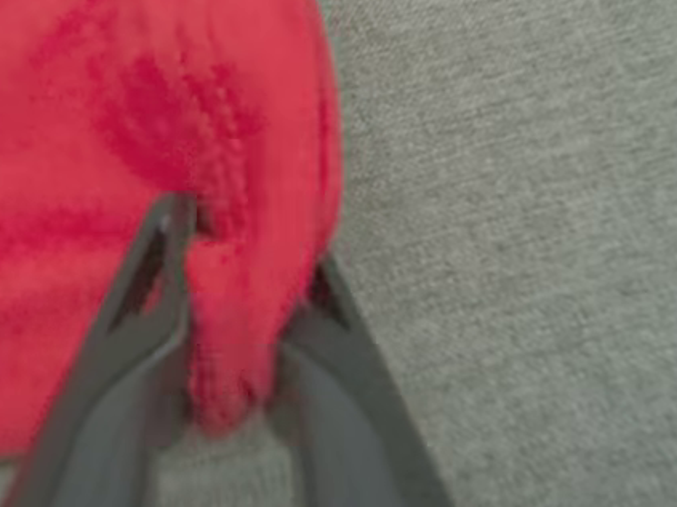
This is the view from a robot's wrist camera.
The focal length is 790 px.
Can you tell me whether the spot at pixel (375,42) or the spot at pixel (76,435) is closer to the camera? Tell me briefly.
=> That's the spot at pixel (76,435).
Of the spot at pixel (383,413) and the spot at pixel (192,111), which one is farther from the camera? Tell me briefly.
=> I'd go with the spot at pixel (192,111).
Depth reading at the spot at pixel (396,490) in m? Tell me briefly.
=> Around 0.068 metres.
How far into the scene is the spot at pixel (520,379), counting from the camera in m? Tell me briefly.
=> I'd estimate 0.116 metres.
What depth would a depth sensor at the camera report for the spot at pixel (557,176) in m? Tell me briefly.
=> The depth is 0.124 metres.
